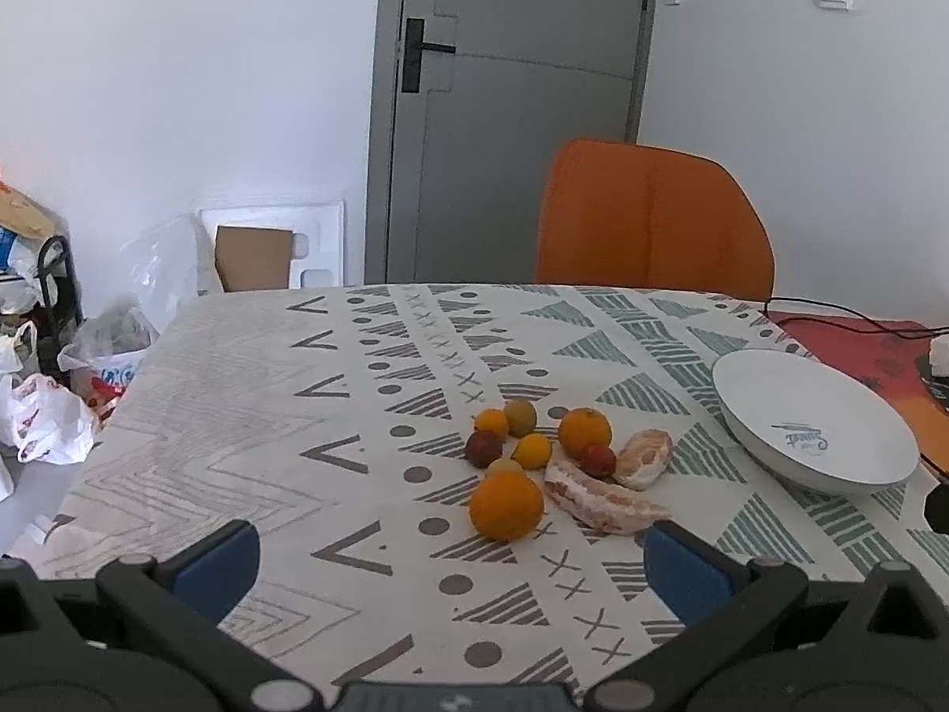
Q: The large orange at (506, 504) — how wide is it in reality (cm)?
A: About 4.2 cm, judging by the image.
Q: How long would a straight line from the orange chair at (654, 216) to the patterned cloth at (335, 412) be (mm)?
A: They're about 763 mm apart.
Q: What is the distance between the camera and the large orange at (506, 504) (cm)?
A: About 32.2 cm from the camera.
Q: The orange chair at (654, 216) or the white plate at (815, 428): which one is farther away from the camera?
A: That's the orange chair.
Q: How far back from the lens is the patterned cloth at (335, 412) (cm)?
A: 42.7 cm from the camera.
